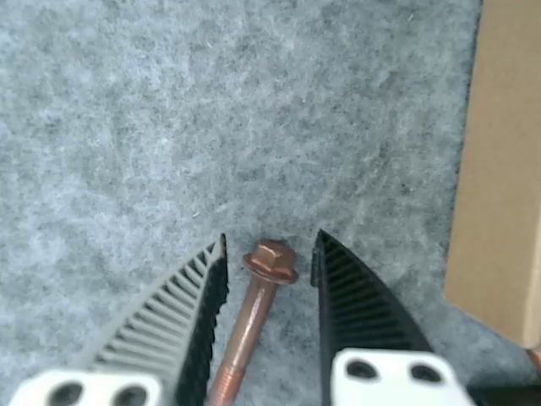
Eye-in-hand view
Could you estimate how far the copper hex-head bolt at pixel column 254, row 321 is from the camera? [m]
0.125 m.
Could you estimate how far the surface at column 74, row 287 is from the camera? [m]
0.129 m.
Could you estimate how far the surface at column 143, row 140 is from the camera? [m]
0.122 m.
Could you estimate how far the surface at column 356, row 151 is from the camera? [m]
0.125 m.
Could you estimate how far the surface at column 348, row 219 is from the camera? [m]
0.129 m.
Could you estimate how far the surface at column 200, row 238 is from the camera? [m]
0.128 m.
